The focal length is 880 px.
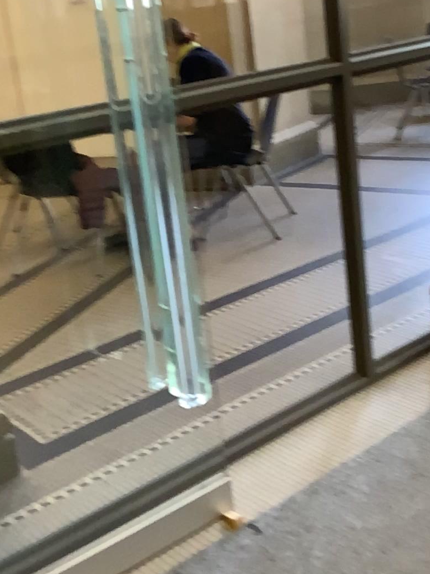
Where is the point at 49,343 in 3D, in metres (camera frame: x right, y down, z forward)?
(-0.71, 0.24, 3.92)

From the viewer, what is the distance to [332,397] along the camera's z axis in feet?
10.1

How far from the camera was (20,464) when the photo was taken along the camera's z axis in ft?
9.77

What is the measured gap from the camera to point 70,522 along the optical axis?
2.59 metres

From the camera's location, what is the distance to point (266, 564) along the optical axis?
2.33 meters

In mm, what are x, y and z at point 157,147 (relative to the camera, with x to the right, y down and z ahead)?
(-140, -341, 2156)

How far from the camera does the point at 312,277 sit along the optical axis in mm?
4344

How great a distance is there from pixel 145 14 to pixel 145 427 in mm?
1547

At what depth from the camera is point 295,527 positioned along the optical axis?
8.04 feet

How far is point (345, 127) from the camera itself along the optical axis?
2796mm

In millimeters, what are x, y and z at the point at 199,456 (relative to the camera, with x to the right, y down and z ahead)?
(-46, 529, 2850)

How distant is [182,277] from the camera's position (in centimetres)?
228

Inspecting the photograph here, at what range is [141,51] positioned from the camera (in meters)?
2.09
